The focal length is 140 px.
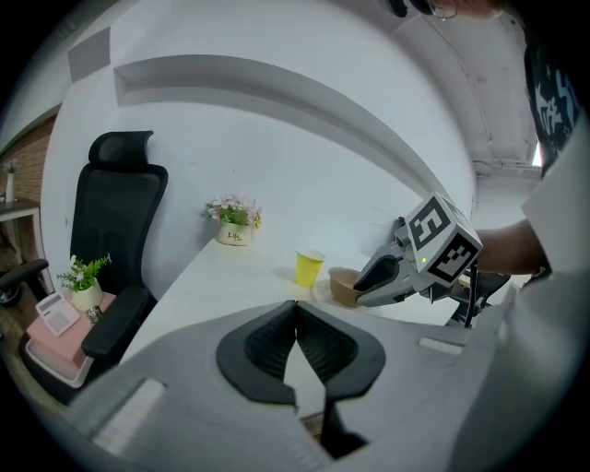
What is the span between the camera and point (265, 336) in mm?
68

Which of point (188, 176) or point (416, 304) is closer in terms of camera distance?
point (416, 304)

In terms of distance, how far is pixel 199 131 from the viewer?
0.44m

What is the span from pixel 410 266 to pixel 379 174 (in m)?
0.87

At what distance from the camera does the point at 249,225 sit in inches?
19.58

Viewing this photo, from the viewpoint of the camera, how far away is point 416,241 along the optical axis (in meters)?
0.14

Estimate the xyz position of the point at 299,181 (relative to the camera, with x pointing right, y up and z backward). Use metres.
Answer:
(0.019, 0.250, -0.634)

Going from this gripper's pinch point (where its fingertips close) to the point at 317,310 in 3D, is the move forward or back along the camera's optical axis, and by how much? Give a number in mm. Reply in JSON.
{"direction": "back", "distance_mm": 21}

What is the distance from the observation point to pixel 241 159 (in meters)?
0.53

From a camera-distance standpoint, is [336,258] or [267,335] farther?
[336,258]

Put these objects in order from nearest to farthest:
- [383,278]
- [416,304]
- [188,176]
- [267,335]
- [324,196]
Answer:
1. [267,335]
2. [383,278]
3. [416,304]
4. [188,176]
5. [324,196]

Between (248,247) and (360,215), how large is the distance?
26.30 inches

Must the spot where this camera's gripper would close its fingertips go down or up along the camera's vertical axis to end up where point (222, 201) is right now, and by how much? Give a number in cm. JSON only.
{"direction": "up", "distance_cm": 16.4}

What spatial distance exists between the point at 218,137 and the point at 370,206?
899 mm

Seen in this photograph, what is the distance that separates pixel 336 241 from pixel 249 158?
620 millimetres

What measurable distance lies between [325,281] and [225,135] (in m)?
0.68

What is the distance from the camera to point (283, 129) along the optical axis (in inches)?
21.99

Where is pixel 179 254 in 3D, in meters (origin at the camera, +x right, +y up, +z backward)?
(-0.518, -0.095, -0.514)

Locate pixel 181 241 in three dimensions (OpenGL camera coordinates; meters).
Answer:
(-0.499, -0.036, -0.509)

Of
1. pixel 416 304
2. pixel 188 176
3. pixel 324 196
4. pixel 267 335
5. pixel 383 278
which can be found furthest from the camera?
pixel 324 196

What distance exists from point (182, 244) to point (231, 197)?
1.059 feet

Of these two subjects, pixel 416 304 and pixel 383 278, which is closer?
pixel 383 278

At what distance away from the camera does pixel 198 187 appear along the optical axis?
19.56 inches

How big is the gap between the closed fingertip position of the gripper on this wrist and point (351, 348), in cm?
6.0

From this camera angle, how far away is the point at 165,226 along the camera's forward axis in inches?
18.65

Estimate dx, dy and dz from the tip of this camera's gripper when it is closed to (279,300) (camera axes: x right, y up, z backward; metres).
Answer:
(-0.036, -0.066, -0.126)

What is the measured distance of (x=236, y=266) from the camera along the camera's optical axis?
0.33 meters
